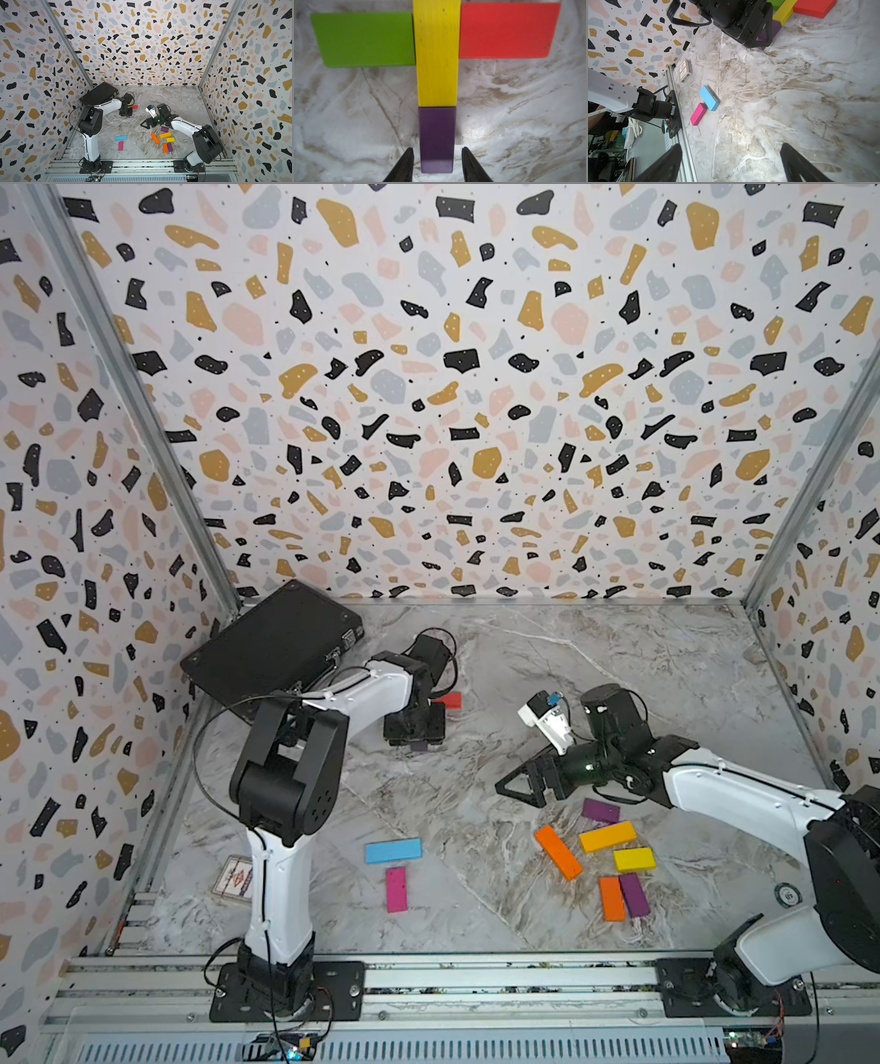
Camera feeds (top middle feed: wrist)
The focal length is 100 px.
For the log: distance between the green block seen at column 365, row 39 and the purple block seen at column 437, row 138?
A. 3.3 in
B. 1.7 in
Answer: A.
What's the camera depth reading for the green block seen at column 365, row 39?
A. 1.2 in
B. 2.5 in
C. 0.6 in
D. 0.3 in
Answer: B.
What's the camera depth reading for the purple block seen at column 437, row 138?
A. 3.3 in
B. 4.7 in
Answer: A.
